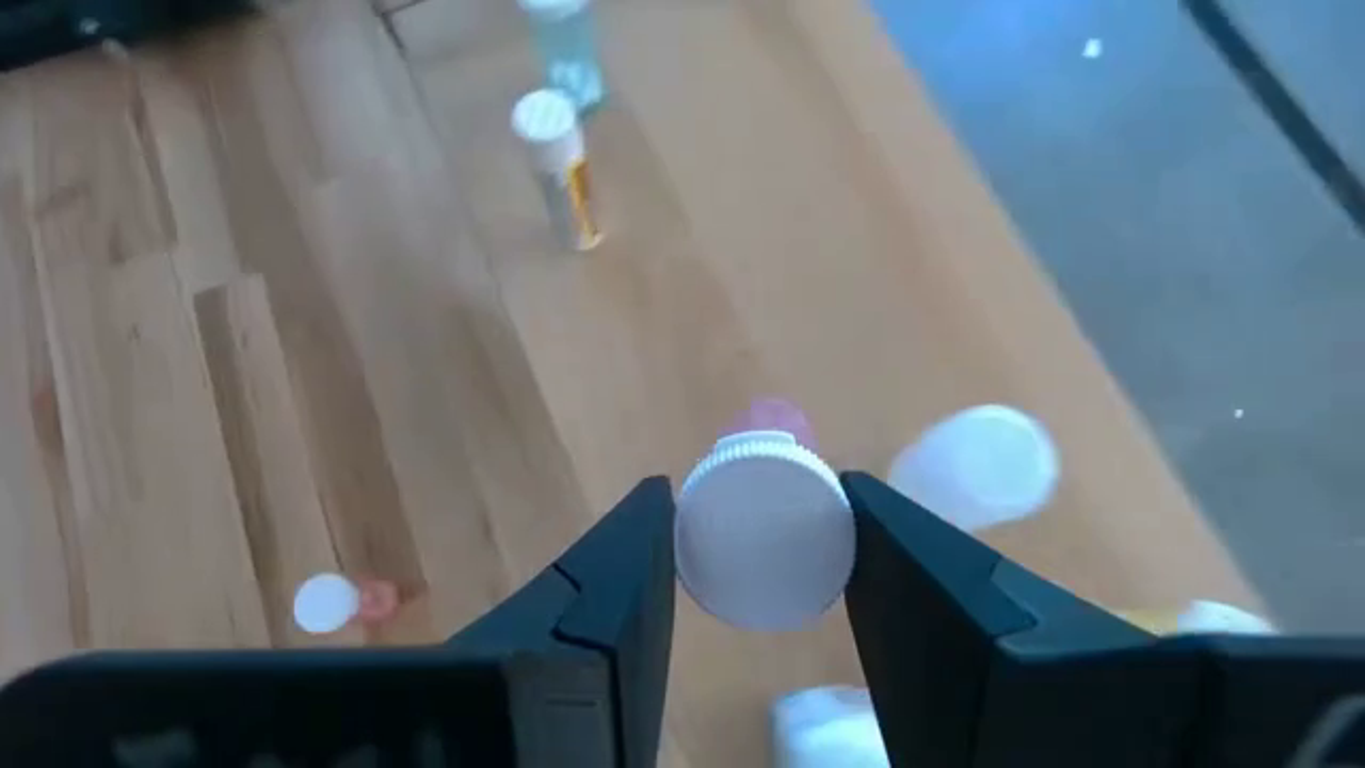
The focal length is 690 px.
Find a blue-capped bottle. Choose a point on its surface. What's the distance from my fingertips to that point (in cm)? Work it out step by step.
Where the fingertips would meet: at (764, 504), depth ≈ 10.9 cm
Blue-capped bottle: at (561, 35), depth ≈ 24.9 cm
Ahead = object depth − fingertip depth = 24.9 − 10.9 = 14.0 cm
Right of the fingertips ≈ -6.0 cm
Down from the fingertips ≈ -14.6 cm
Total distance = √(ahead² + right² + down²) = √(14.0² + (-6.0)² + (-14.6)²) = 21.1 cm
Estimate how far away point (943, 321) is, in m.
0.272
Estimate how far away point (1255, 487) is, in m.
1.224
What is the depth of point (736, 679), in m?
0.229
